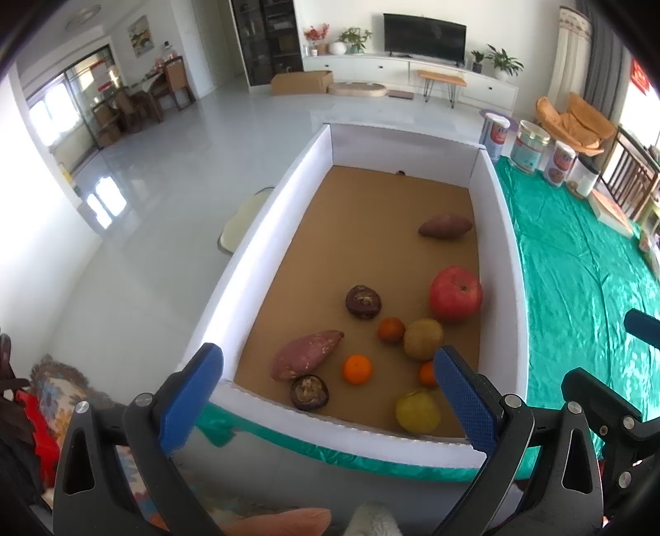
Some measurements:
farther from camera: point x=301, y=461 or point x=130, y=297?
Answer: point x=130, y=297
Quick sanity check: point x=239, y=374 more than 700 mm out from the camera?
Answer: nope
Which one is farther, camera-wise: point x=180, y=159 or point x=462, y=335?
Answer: point x=180, y=159
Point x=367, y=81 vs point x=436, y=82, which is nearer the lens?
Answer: point x=436, y=82
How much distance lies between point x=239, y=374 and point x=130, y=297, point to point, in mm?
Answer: 1281 mm
